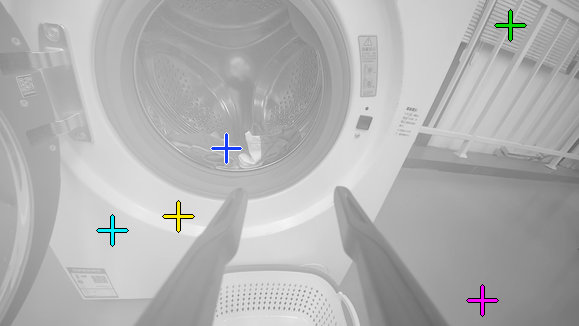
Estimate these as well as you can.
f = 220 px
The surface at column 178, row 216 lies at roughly 38cm from the camera.
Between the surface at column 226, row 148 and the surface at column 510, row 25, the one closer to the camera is the surface at column 226, row 148.
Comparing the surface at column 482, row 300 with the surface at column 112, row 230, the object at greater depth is the surface at column 482, row 300.
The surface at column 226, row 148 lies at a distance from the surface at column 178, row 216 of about 14cm.
